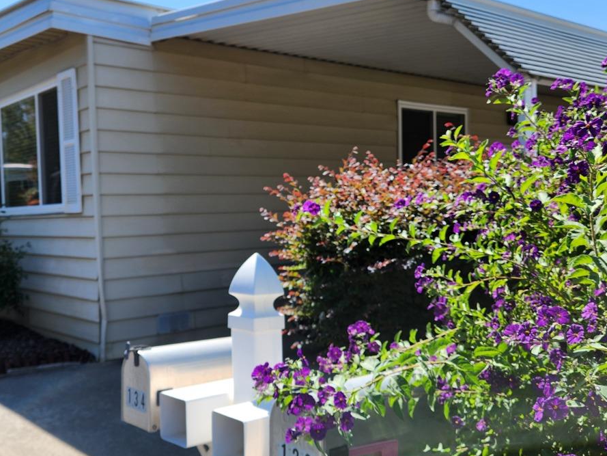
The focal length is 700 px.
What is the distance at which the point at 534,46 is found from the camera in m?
6.28

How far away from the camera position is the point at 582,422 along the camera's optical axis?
1516 mm

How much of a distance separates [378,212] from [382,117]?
4998 mm

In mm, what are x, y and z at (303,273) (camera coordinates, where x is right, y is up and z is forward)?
(-5, -308, 4781)

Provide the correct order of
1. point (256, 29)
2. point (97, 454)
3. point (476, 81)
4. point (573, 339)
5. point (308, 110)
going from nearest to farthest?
point (573, 339), point (97, 454), point (256, 29), point (308, 110), point (476, 81)

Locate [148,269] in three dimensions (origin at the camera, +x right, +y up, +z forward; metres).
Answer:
(-1.48, -0.39, 6.56)

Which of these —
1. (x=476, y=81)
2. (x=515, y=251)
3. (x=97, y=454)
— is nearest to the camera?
(x=515, y=251)

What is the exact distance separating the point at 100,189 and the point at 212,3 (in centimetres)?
189

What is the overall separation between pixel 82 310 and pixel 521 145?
16.3 feet

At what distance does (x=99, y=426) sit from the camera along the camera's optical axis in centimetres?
455

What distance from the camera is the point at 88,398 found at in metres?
5.16

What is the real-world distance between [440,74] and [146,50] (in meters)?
4.05

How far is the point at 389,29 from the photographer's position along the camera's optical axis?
6433 mm

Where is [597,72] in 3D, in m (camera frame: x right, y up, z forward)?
(2.66, 1.42, 6.70)

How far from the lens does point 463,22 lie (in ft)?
18.0

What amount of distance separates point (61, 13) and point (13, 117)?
2.12 meters

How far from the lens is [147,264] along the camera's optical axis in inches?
258

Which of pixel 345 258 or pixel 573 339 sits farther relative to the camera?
pixel 345 258

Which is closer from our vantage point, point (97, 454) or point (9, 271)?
point (97, 454)

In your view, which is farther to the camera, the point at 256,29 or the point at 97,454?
the point at 256,29

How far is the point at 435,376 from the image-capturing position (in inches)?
63.0

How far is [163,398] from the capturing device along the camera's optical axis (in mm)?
1870

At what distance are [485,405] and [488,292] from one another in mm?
494
